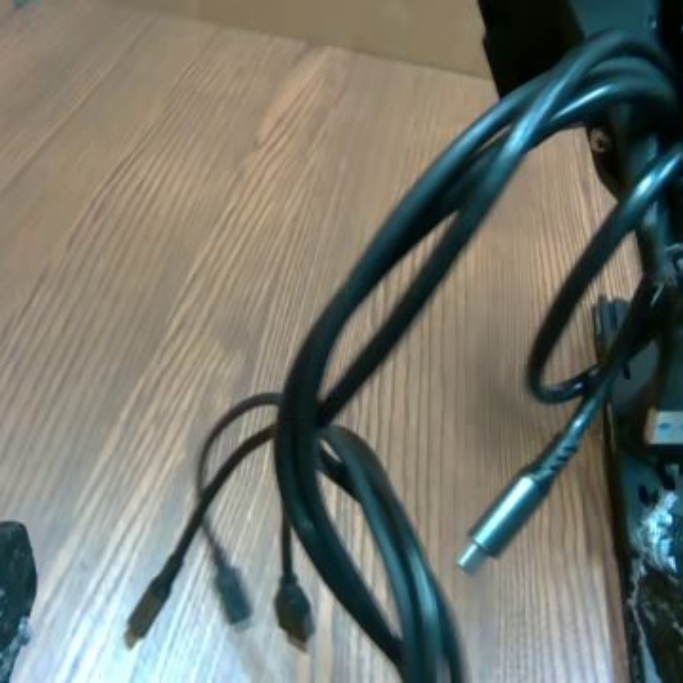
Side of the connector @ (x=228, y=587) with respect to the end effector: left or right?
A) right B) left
B) left
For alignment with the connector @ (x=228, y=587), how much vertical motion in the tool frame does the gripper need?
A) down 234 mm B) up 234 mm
A) down 234 mm
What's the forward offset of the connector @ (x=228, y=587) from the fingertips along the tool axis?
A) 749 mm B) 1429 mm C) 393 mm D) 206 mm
D) 206 mm
